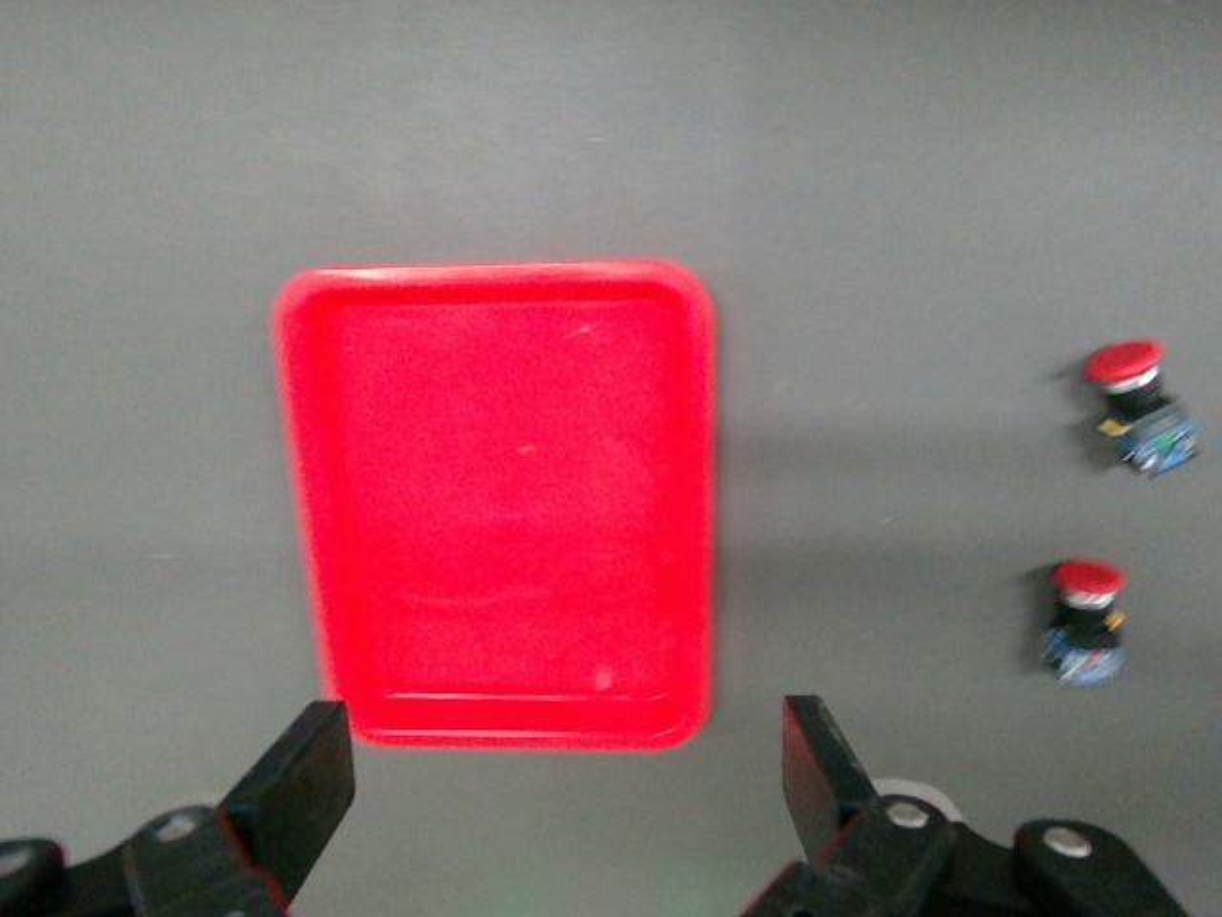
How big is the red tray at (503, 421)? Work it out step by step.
True span ~ 33.0 cm
Edge pixels: (493, 266), (493, 746)
Apparent span = 746 - 266 = 480 px
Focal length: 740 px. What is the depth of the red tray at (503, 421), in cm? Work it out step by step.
Distance = focal length * true span / apparent span = 740 * 33.0 / 480 = 50.9 cm
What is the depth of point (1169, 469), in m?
0.475
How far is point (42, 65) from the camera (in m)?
0.446
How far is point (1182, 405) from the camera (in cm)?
46.4
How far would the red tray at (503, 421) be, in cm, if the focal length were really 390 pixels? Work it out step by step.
Distance = focal length * true span / apparent span = 390 * 33.0 / 480 = 26.8 cm
